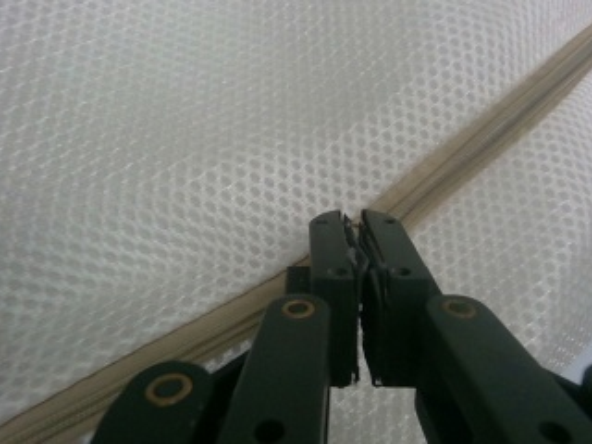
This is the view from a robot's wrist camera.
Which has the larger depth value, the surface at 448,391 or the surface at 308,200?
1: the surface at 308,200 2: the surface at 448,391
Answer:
1
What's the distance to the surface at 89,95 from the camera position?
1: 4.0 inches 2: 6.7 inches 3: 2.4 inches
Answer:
1
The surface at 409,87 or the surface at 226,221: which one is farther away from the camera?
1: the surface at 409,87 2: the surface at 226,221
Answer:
1
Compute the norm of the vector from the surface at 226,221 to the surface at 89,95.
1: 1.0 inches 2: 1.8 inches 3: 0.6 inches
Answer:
2
